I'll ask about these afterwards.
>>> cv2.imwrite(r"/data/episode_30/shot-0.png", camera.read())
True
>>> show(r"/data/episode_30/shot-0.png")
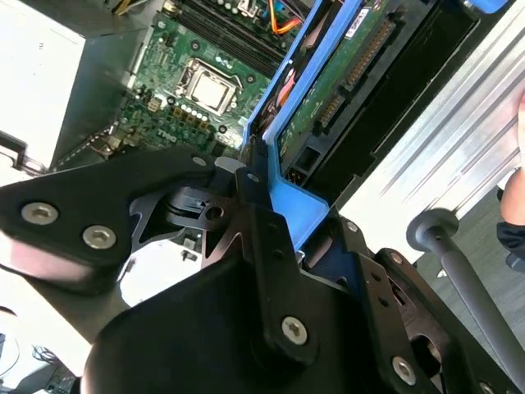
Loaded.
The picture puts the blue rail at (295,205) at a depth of 13 centimeters.
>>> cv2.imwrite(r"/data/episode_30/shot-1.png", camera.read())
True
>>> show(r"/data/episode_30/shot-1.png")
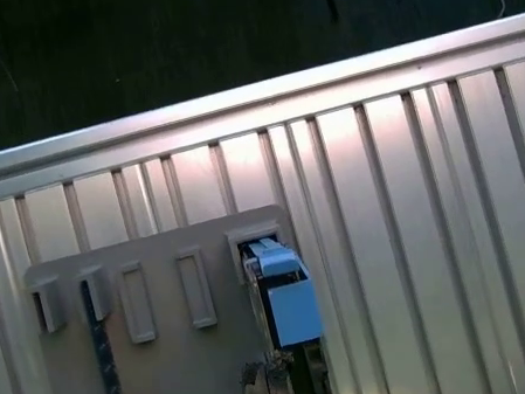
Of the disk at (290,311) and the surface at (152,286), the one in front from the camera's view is the disk at (290,311).
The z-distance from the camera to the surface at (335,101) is 37 centimeters.
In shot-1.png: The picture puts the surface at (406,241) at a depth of 37 centimeters.
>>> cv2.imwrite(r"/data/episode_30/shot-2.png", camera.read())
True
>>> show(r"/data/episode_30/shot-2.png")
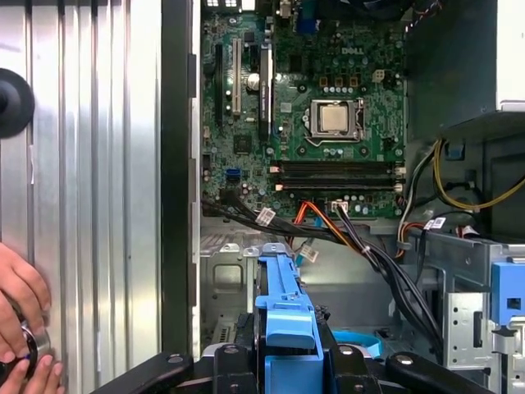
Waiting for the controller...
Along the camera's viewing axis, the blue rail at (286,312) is 12 centimeters out.
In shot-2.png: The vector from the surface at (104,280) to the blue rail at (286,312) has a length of 35 centimeters.
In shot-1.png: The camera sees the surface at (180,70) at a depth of 116 centimeters.
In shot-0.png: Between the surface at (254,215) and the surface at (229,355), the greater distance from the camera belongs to the surface at (254,215).
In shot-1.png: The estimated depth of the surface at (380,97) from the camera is 38 centimeters.
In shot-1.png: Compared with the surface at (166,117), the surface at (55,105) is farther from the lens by 78 centimeters.
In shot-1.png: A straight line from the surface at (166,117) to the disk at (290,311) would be 21 centimeters long.
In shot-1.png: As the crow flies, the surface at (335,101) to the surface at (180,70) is 87 centimeters.
